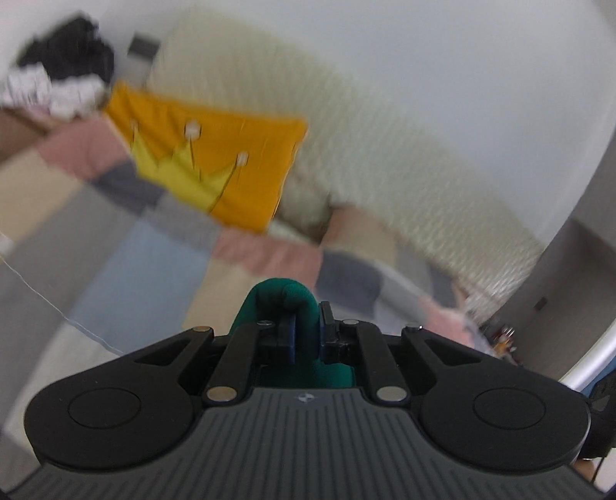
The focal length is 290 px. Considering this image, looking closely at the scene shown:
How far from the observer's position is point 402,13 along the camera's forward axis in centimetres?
72.6

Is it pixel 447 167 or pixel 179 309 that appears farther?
pixel 447 167

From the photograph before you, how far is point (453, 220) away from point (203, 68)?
1.008 meters

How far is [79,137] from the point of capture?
475mm

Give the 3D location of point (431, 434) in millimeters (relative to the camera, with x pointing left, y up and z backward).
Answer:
(-25, -38, -45)

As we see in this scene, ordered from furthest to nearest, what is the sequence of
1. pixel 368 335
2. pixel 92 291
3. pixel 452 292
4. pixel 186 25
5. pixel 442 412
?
pixel 452 292 → pixel 186 25 → pixel 92 291 → pixel 368 335 → pixel 442 412

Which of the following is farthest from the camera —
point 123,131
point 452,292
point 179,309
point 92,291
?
point 452,292

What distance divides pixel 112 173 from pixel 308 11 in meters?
0.788

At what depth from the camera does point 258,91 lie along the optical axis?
786 mm

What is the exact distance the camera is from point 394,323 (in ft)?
2.258

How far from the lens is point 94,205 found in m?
0.439

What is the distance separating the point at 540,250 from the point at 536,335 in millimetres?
538

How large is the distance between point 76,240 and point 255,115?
575 millimetres

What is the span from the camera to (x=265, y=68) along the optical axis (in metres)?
0.760

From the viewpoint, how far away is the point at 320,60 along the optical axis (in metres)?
0.762

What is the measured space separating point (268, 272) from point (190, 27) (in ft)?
2.707

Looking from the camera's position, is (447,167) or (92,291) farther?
(447,167)

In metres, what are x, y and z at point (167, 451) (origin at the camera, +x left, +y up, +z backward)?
(0.027, -0.039, -0.039)

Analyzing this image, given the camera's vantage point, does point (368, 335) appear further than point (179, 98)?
No

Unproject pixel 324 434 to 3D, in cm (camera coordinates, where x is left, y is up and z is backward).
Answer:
(-0.3, -3.8, -4.8)

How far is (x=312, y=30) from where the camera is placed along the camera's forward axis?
2.523ft

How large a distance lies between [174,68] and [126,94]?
0.181m

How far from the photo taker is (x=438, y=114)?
34.76 inches
